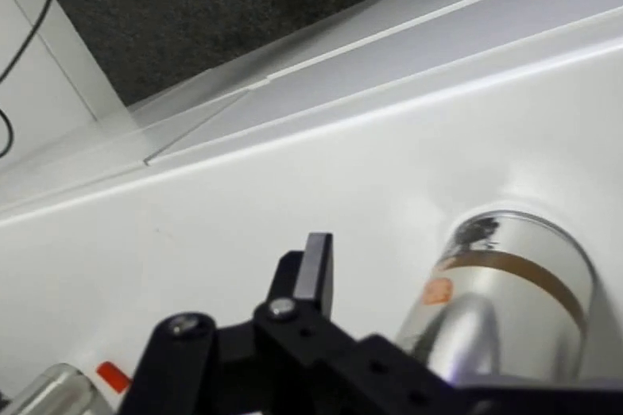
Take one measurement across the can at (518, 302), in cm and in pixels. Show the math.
True size ≈ 7.1 cm
Endpoints: (424, 285), (589, 315)
Size in the image = √((589 − 424)² + (315 − 285)²) = 168 px
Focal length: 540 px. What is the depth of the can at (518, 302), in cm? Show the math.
Depth = focal length × true size / size in the image = 540 × 7.1 / 168 = 22.8 cm
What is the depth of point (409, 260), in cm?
30.5
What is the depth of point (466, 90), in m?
0.233
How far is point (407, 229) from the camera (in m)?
0.293
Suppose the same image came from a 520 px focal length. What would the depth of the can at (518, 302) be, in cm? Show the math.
Depth = focal length × true size / size in the image = 520 × 7.1 / 168 = 22.0 cm
